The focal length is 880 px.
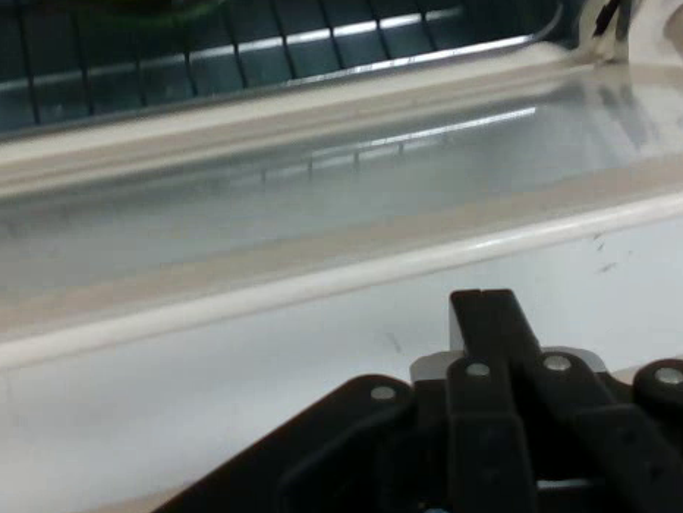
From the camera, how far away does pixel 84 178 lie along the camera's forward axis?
0.399 meters

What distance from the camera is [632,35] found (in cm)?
41.9

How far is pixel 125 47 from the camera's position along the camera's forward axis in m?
0.436

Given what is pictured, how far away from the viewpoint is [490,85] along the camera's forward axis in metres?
0.430

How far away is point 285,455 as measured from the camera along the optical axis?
0.124m

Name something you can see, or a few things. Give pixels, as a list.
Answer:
- door (318, 194)

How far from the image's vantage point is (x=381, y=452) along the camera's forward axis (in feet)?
0.439

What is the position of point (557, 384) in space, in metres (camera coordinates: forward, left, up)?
(0.141, -0.034, -0.020)

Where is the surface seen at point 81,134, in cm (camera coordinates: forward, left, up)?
(39.7, 11.6, 5.5)

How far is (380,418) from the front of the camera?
133mm

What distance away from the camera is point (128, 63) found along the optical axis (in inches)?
17.10
